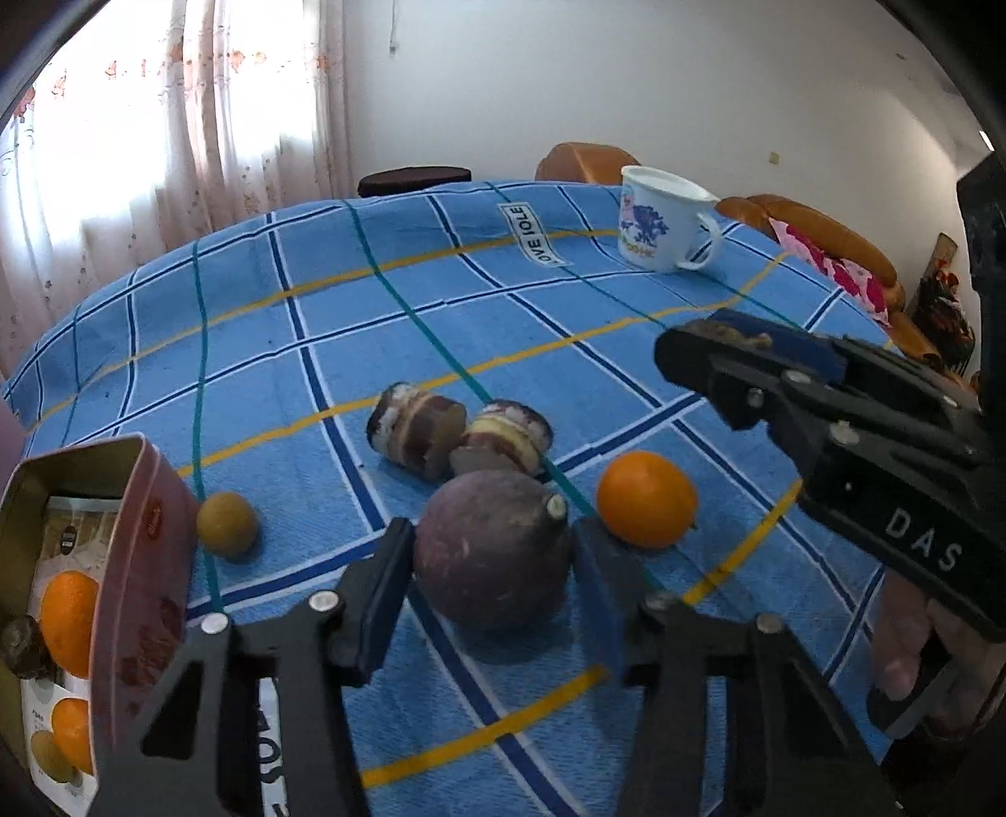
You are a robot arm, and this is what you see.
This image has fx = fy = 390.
Estimate the dull purple round fruit at x=494, y=543's real width, not how big it looks in the image. [centimeters] No need to be exact. Answer: ~4 cm
From this vantage point, how far off is the dull purple round fruit at x=494, y=543? [centimeters] No need to be exact. Answer: ~9 cm
